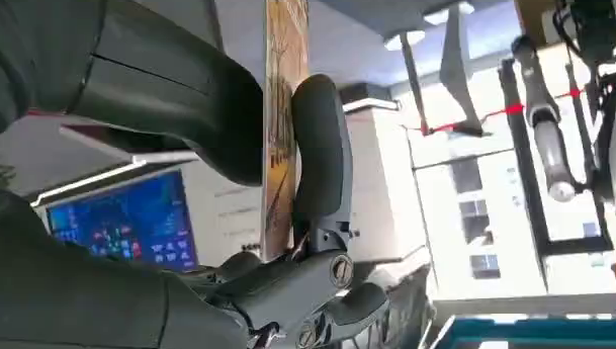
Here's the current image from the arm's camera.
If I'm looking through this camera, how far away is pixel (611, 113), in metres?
Approx. 1.419 metres
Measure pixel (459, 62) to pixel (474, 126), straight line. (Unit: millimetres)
Approx. 461 millimetres
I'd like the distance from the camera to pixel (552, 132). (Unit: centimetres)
Approx. 153.5 centimetres
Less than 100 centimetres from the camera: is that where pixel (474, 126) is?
No
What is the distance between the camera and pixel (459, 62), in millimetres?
Approx. 3061 millimetres
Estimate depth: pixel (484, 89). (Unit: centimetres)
Approx. 439.4 centimetres
